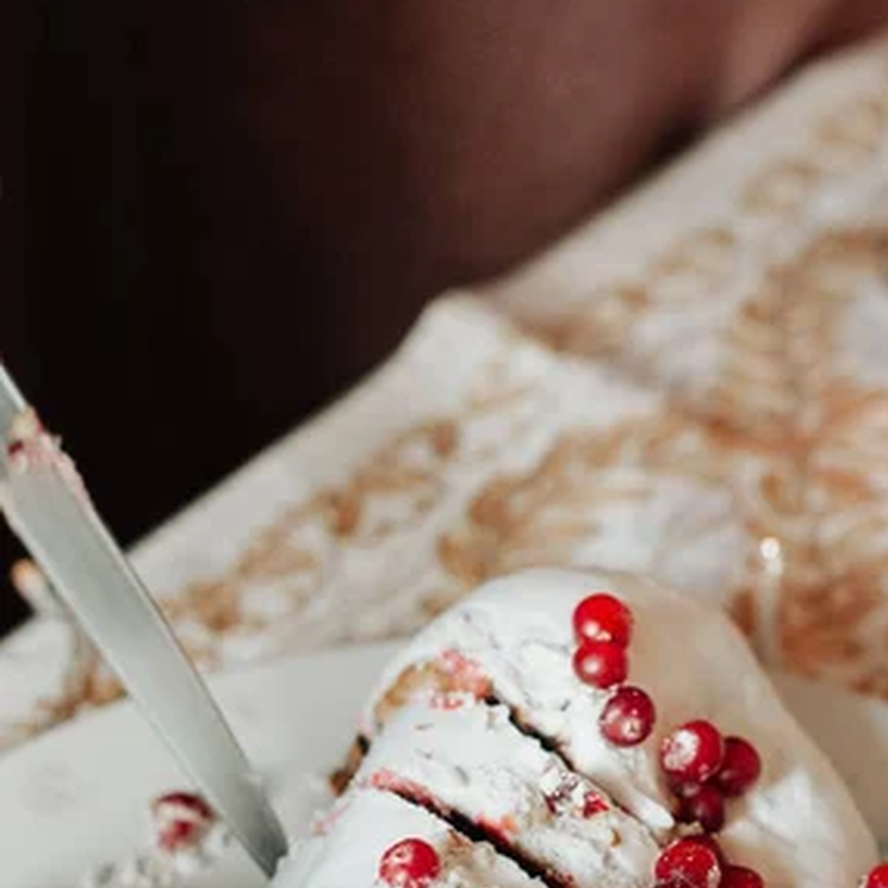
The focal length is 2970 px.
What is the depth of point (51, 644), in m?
0.667
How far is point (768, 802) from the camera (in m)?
0.555
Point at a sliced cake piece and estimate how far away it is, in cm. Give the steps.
Location: (681, 687)
Endpoints: (464, 600), (855, 880)
Size in pixels = sqrt((855 - 464)**2 + (880 - 600)**2) = 481 px
Actual size ~ 9.0 cm
Depth = focal length * actual size / size in pixels = 2970 * 9.0 / 481 = 55.6 cm
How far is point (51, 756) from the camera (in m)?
0.618
